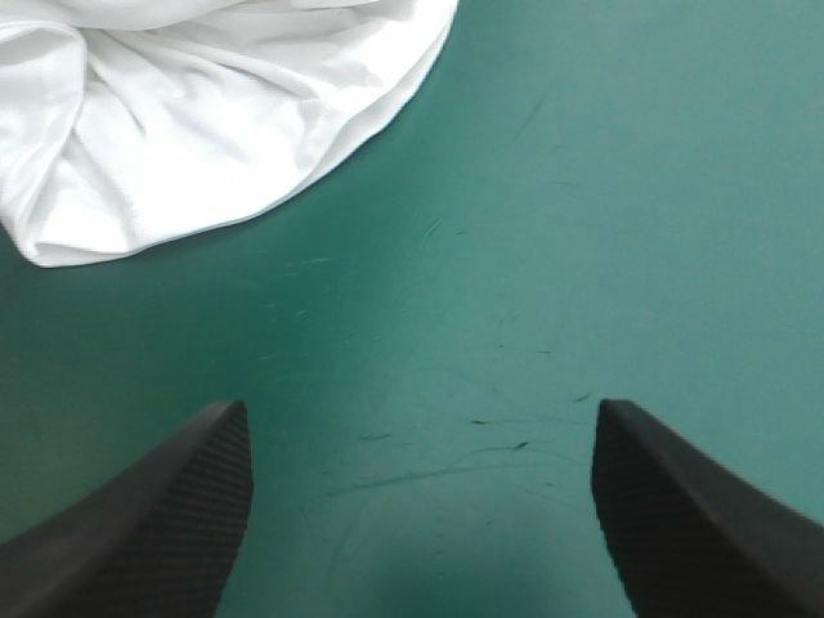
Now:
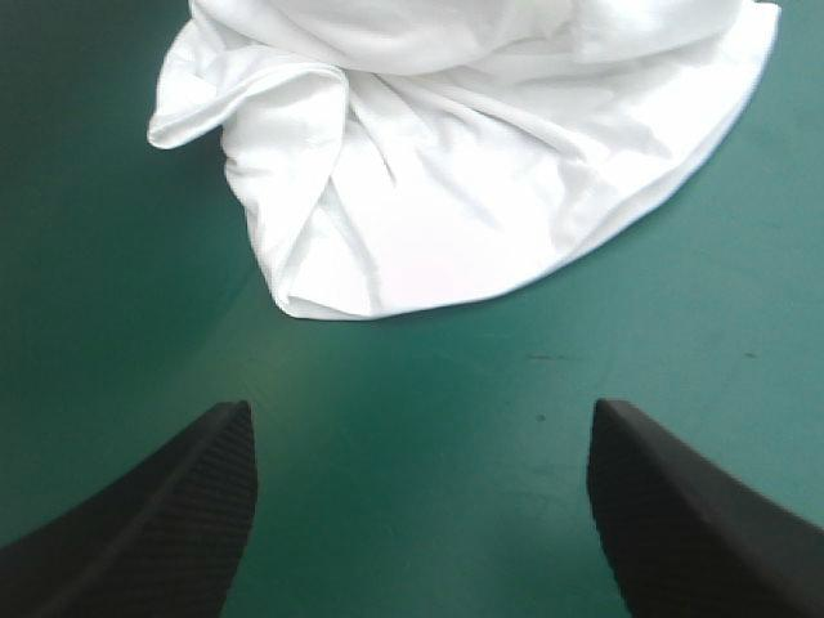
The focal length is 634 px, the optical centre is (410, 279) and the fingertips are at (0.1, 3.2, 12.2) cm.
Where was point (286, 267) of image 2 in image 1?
[31, 219]
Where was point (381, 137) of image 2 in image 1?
[127, 93]
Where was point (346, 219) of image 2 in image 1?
[95, 168]
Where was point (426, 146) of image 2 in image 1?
[173, 98]
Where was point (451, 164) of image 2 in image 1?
[198, 111]
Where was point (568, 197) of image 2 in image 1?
[306, 128]
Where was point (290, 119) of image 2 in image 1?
[23, 75]
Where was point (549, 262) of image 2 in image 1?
[295, 182]
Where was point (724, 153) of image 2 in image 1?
[429, 85]
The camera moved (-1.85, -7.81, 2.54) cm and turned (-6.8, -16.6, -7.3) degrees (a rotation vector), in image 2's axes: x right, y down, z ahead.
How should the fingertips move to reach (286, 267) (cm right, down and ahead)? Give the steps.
Match in image 1: (31, 219)
Lens distortion: small
Without the rotation = (31, 219) rotated by (6.8, 16.6, 7.3) degrees = (257, 120)
Disparity in y = 120 − 267 = -147 px
Pixels from centre = 120 − 279 = -159 px
Depth = (focal length × move down − pixels from centre × move ahead) ÷ disparity = (634 × (-7.81) − (-159) × 2.54) ÷ (-147) = (-4951.54 − (-403.86)) ÷ (-147) = -4547.68 ÷ (-147) = 30.9 cm
Right of the camera = (x − centre x) × depth ÷ focal length = (286 − 410) × 30.9 ÷ 634 = -6.0 cm
Down from the camera = (y − centre y) × depth ÷ focal length = (267 − 279) × 30.9 ÷ 634 = -0.6 cm
Offset = (right, down, depth) − fingertips = (-6.0, -0.6, 30.9) − (0.1, 3.2, 12.2) = (-6.1, -3.8, 18.7) cm
If I closed now, would that point be between the fingertips? no
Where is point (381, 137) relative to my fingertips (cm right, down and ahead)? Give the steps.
Match in image 1: (127, 93)
Lens distortion: small
Without the rotation = (127, 93) rotated by (6.8, 16.6, 7.3) degrees = (348, 3)
Disparity in y = 3 − 137 = -134 px
Pixels from centre = 3 − 279 = -276 px
Depth = (focal length × move down − pixels from centre × move ahead) ÷ disparity = (634 × (-7.81) − (-276) × 2.54) ÷ (-134) = (-4951.54 − (-701.04)) ÷ (-134) = -4250.5 ÷ (-134) = 31.7 cm
Right of the camera = (x − centre x) × depth ÷ focal length = (381 − 410) × 31.7 ÷ 634 = -1.4 cm
Down from the camera = (y − centre y) × depth ÷ focal length = (137 − 279) × 31.7 ÷ 634 = -7.1 cm
Offset = (right, down, depth) − fingertips = (-1.4, -7.1, 31.7) − (0.1, 3.2, 12.2) = (-1.5, -10.3, 19.5) cm
If I closed now, would that point be between the fingertips? no
